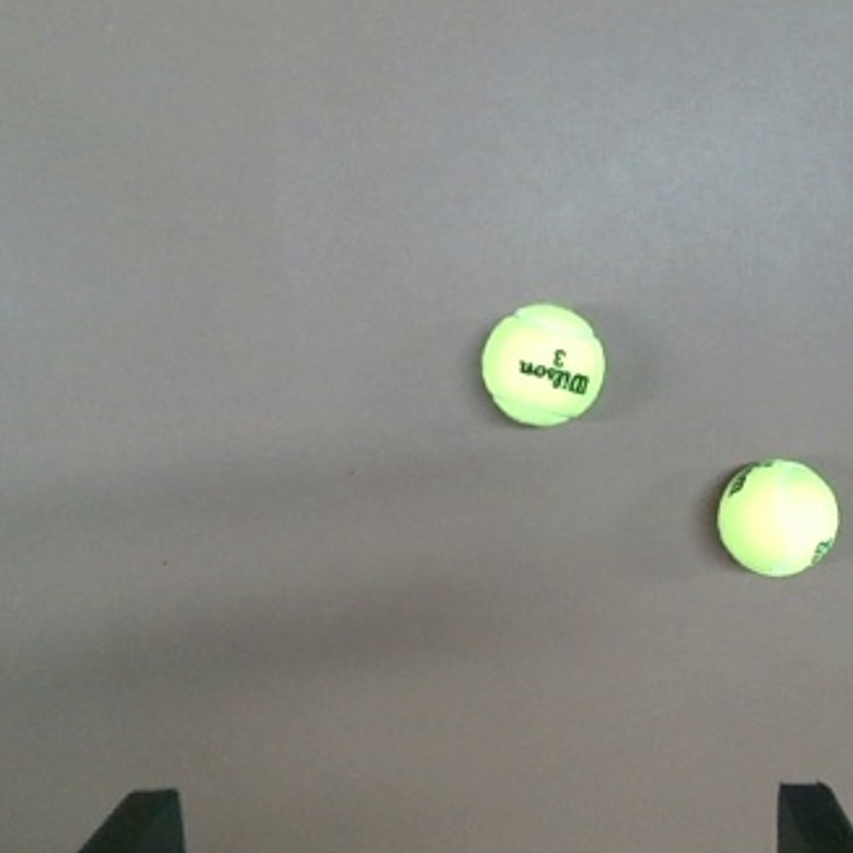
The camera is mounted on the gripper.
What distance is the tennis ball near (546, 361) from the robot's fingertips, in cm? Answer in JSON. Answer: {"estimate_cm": 39.9}
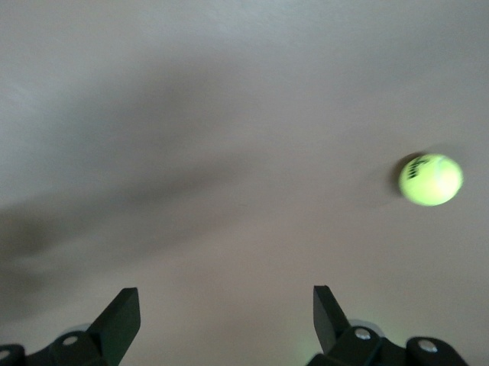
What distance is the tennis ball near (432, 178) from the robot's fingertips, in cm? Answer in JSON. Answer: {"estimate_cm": 32.9}
